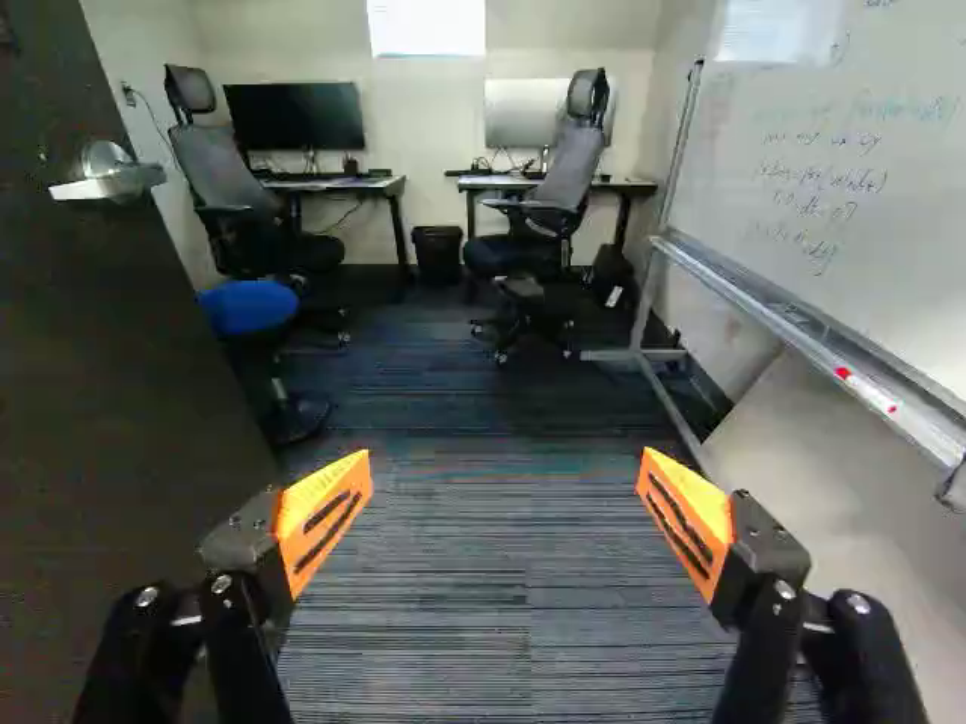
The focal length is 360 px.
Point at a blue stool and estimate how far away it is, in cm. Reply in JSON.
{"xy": [249, 315], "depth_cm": 111.8}
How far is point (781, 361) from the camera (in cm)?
106.8
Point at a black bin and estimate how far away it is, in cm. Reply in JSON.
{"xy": [438, 242], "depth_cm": 270.1}
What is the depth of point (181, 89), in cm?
149.5
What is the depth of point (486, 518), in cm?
117.6
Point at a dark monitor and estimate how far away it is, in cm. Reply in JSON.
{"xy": [279, 116], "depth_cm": 227.6}
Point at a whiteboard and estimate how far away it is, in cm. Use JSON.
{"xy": [823, 180], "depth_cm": 74.7}
